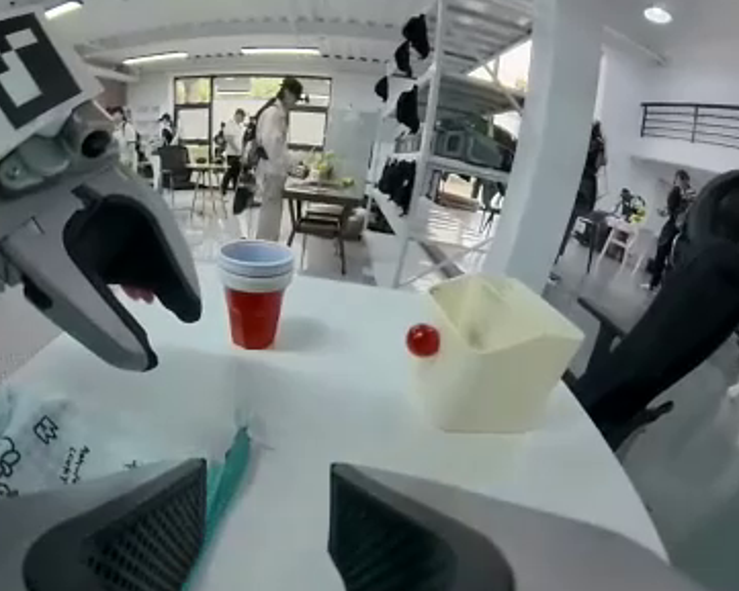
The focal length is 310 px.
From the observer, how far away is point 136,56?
325.2 centimetres

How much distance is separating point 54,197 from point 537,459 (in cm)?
39.3

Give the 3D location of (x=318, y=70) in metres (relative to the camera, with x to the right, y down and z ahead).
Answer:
(-0.570, -3.396, 4.054)

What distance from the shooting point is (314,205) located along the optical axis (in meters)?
2.815

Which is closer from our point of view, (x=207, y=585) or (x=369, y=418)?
(x=207, y=585)

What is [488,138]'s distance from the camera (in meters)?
1.448

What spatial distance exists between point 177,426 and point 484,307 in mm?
293

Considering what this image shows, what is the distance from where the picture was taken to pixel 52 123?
0.080 meters

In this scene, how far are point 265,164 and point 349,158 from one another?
242.1 centimetres

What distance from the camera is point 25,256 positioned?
78mm

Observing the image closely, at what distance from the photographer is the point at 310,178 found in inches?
104.11

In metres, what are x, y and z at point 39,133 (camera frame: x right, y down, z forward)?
(-0.144, -0.082, 0.079)

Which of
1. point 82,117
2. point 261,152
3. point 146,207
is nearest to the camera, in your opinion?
point 82,117

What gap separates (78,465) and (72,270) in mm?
122

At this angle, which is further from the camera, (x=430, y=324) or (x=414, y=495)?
(x=430, y=324)

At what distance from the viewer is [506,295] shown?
0.993 feet

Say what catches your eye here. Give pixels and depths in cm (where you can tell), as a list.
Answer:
- zipper strip [207,514]
- pouch [9,440]: 8.3 cm

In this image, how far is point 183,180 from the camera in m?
3.756
